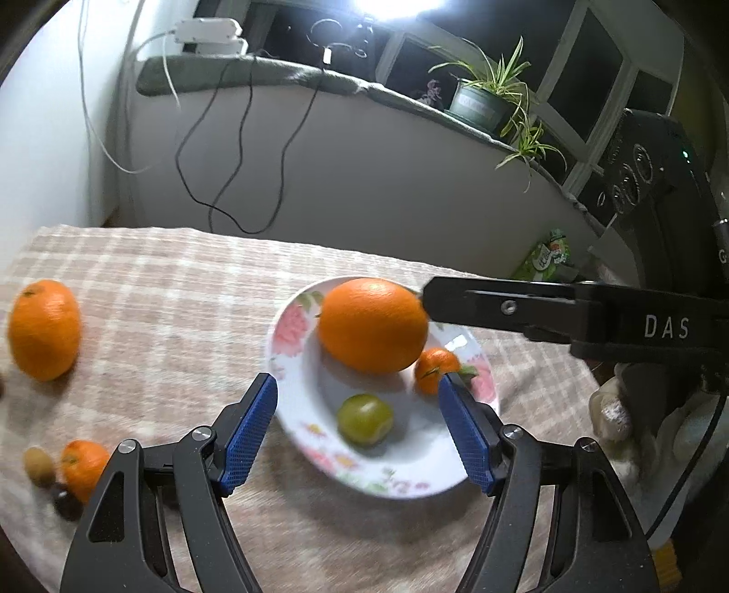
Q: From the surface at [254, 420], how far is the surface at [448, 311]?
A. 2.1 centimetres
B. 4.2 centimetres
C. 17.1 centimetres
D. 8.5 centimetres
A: D. 8.5 centimetres
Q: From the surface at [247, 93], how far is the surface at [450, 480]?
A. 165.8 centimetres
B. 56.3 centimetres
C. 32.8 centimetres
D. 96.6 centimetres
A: B. 56.3 centimetres
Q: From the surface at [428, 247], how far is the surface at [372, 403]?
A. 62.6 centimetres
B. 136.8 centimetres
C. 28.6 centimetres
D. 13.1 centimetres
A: A. 62.6 centimetres
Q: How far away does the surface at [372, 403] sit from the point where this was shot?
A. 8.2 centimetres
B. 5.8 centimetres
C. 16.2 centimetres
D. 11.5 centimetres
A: C. 16.2 centimetres
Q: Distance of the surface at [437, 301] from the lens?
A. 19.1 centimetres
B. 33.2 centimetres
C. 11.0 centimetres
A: C. 11.0 centimetres
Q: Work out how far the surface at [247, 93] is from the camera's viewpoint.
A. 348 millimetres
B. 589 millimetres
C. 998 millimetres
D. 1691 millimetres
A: A. 348 millimetres
